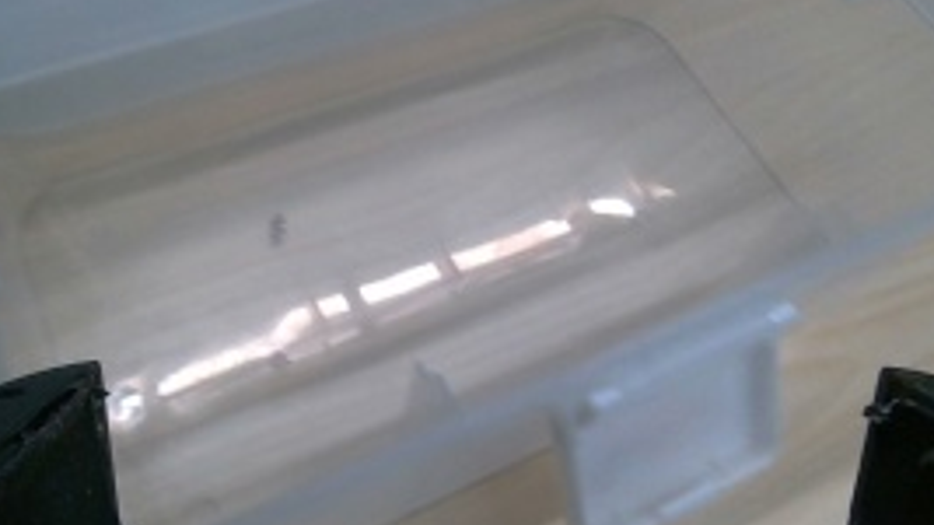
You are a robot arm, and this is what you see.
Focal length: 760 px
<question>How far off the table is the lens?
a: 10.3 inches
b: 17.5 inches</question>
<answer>a</answer>
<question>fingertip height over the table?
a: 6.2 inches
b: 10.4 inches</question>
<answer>a</answer>
